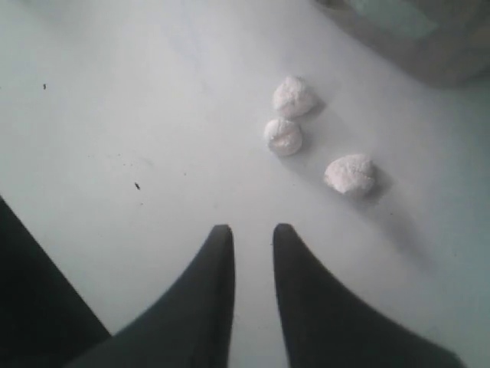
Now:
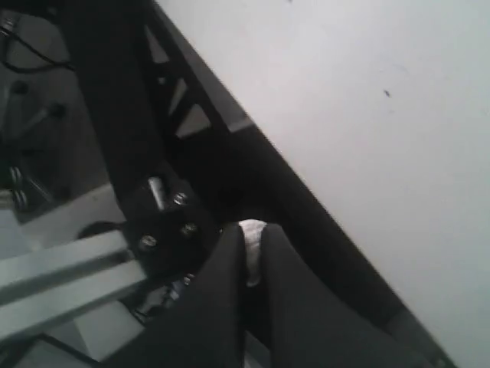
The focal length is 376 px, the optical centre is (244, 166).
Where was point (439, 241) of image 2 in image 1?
hidden
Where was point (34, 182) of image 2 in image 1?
out of view
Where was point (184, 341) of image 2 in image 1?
on the gripper
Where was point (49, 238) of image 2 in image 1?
out of view
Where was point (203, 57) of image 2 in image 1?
out of view
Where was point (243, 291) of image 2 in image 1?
on the gripper
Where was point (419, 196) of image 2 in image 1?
hidden
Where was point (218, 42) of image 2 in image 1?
out of view
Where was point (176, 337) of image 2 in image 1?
on the gripper
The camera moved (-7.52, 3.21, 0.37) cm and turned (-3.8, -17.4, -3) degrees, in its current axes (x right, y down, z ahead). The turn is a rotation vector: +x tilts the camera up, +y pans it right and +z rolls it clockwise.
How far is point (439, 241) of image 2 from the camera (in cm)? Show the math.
Match in image 1: hidden, so can't triangulate
Depth by eye ≈ 20.5 cm
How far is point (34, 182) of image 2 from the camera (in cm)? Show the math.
Match in image 1: out of view, so can't triangulate
Depth by eye ≈ 218.4 cm
